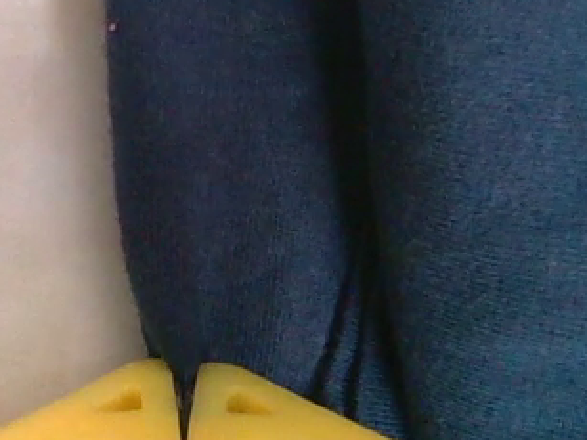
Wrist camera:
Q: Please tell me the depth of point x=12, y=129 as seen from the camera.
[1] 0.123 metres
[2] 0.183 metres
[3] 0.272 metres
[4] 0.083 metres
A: 4
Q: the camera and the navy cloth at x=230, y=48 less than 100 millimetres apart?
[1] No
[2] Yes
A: 2
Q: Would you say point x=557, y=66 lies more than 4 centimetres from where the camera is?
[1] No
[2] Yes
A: 2
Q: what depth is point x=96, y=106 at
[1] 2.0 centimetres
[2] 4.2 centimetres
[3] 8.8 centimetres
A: 3
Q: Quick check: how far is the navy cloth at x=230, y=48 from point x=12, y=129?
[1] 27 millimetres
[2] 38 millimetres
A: 1
